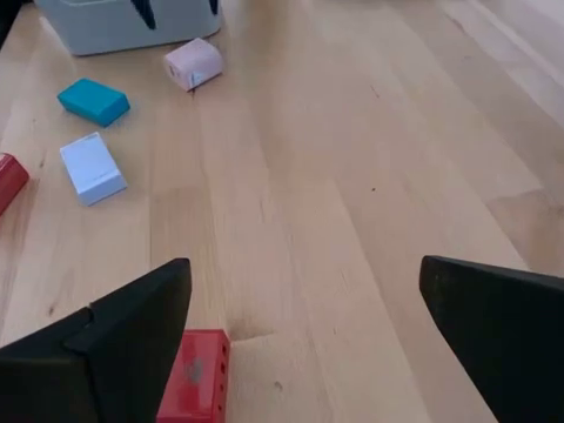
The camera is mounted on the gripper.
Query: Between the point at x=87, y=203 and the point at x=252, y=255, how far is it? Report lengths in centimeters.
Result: 13.9 cm
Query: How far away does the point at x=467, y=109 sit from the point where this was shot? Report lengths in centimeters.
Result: 32.9 cm
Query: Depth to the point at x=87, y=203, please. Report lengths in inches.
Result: 11.5 in
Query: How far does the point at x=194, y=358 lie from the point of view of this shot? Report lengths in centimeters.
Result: 19.2 cm
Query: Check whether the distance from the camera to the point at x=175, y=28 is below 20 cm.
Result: no
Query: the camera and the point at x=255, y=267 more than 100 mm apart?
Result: yes
